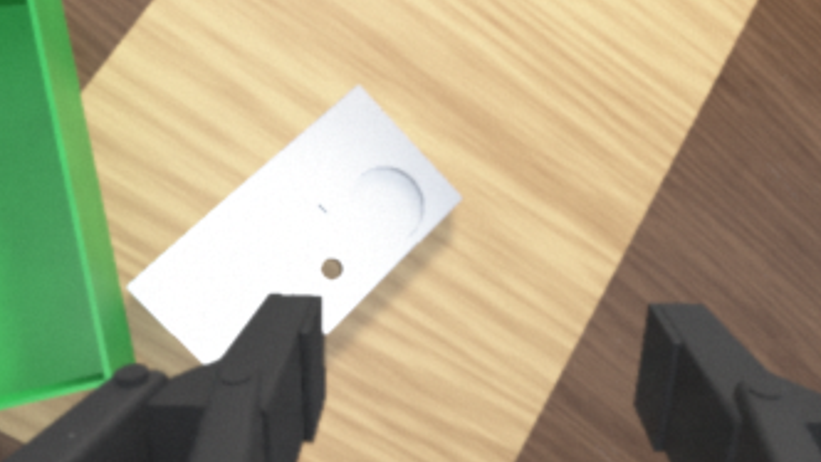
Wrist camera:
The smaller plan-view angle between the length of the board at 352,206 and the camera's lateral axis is 44 deg.
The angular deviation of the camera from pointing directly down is 15 deg.
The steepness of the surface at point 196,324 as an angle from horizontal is 0 deg.
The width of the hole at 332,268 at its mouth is 12 millimetres.
